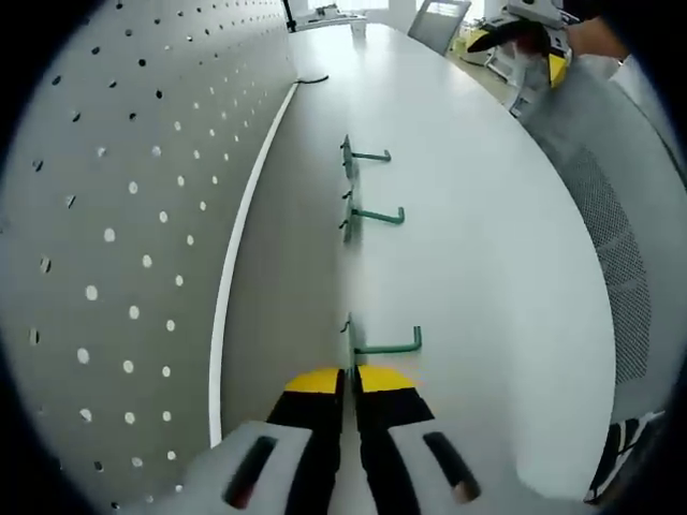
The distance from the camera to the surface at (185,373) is 0.09m.
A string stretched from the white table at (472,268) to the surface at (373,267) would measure 0.07m.
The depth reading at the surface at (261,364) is 0.13m.
